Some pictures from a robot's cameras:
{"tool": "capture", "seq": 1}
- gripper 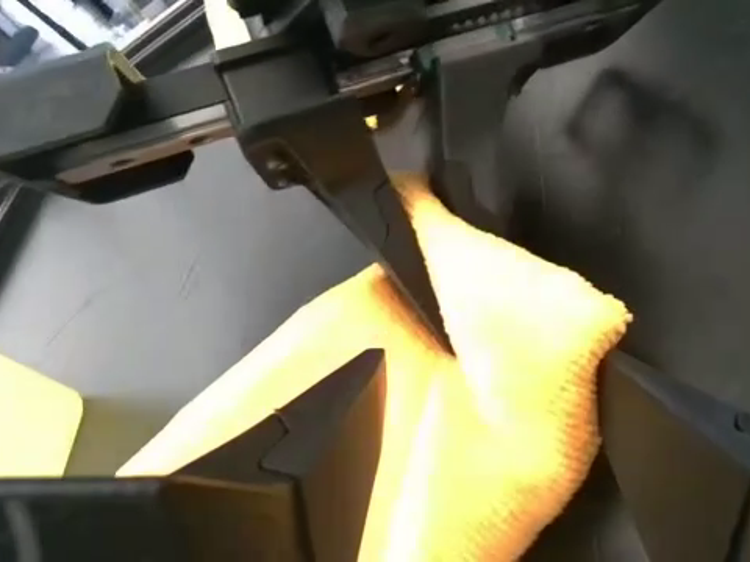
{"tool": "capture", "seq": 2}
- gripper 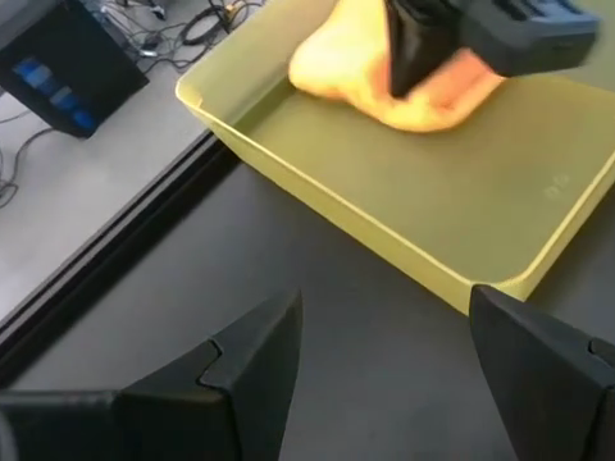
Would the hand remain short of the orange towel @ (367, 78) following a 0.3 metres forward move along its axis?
No
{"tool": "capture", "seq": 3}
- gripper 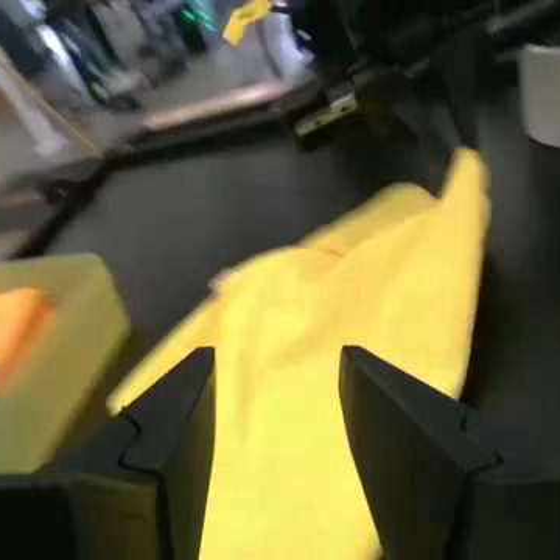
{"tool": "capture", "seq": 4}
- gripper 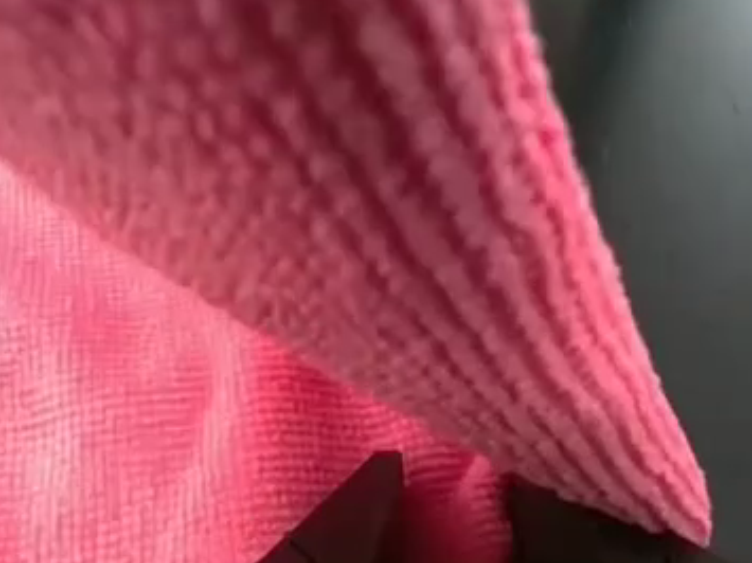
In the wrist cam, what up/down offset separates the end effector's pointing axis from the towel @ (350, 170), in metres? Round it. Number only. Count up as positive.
0.05
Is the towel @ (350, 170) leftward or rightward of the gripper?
left
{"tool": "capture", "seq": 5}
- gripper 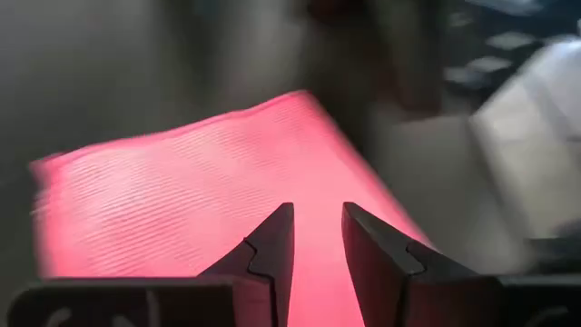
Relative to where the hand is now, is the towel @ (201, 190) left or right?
left
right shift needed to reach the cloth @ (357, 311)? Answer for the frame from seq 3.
Yes
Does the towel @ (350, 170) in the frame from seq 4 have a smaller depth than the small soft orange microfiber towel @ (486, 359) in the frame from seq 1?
Yes
